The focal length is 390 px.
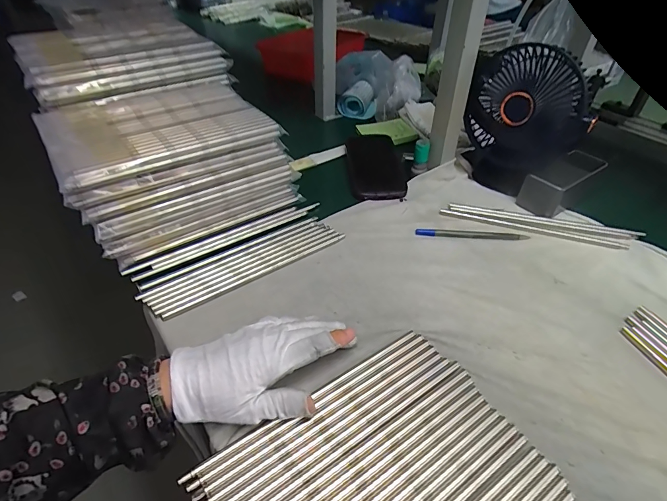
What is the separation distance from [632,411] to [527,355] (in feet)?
0.28

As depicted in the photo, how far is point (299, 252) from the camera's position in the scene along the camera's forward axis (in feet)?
1.55

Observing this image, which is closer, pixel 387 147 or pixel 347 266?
pixel 347 266

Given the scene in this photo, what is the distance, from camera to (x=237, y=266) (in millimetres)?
449

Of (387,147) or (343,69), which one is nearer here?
(387,147)

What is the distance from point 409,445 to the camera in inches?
11.56

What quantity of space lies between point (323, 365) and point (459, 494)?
0.14 meters

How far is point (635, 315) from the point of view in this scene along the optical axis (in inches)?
15.70

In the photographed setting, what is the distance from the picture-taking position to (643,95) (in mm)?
710

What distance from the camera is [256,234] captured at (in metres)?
0.49

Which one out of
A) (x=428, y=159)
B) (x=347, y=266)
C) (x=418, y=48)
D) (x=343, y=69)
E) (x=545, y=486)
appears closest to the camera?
(x=545, y=486)

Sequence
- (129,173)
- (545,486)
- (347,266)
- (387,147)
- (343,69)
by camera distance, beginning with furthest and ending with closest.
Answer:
(343,69) > (387,147) > (347,266) > (129,173) > (545,486)

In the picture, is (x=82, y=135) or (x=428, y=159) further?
(x=428, y=159)

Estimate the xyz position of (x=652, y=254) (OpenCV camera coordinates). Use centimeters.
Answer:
(39.0, 0.4, 47.2)

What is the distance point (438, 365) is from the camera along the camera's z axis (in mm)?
348

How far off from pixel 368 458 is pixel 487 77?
50.0 centimetres

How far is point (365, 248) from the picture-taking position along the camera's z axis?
0.48m

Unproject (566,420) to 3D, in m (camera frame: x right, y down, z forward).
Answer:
(0.190, 0.138, 0.315)

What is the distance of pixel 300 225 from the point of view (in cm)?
51.0

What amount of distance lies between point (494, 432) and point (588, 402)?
0.10 metres

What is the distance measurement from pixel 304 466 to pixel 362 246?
268mm

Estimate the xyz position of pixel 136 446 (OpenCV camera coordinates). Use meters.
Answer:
(-0.145, 0.144, 0.285)

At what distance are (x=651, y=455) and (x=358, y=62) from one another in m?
0.82
